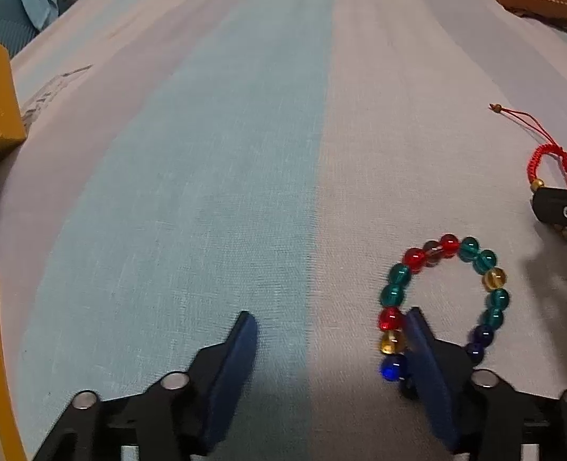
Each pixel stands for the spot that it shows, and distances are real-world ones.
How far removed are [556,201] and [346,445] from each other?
0.139 m

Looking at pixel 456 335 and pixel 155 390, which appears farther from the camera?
pixel 456 335

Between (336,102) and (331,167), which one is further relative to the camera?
(336,102)

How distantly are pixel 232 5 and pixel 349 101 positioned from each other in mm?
365

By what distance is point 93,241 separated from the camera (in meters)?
0.155

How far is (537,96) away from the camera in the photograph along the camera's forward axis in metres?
0.210

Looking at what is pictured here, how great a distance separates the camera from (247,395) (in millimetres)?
104

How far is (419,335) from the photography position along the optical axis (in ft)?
0.302

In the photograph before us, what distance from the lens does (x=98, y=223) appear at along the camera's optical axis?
0.163 meters

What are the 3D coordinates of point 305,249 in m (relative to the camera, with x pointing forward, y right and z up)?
(0.136, 0.009, -0.008)

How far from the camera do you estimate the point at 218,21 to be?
370mm

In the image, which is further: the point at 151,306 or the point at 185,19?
the point at 185,19

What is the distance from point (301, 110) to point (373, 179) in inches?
3.06

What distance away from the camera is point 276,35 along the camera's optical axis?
0.305m

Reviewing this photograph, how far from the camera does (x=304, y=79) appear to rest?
23.2cm

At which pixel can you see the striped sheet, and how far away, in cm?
(236, 157), 17.9 cm

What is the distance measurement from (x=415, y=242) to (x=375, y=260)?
0.80 inches

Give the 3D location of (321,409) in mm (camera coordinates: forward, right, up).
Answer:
(98, 11, -60)
